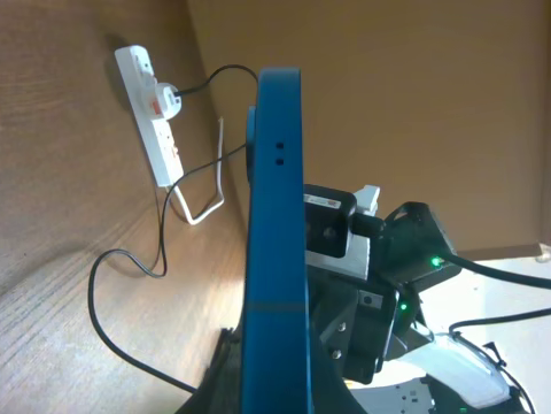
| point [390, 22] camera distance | 31.6 inches |
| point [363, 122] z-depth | 34.9 inches |
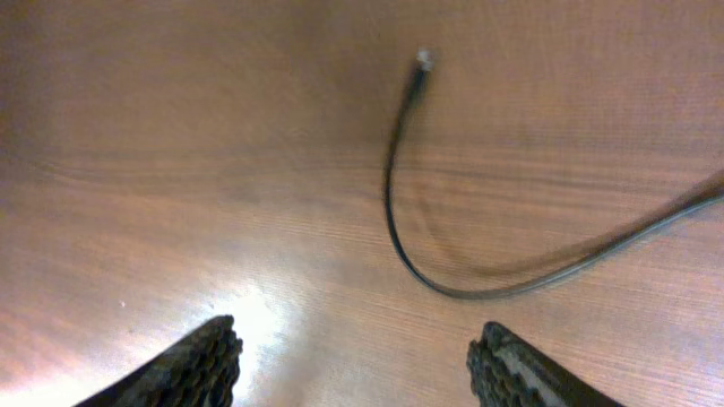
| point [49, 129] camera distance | 17.9 inches |
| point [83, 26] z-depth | 15.9 inches |
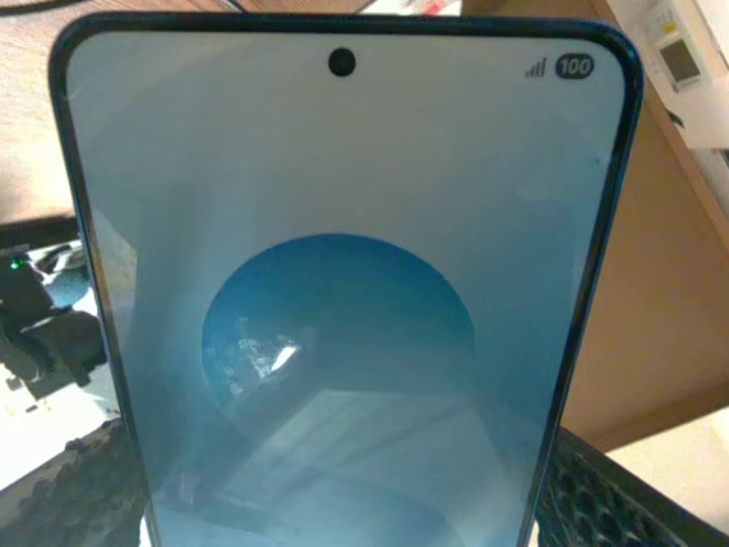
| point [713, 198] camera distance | 33.5 inches |
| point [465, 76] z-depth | 2.5 inches |
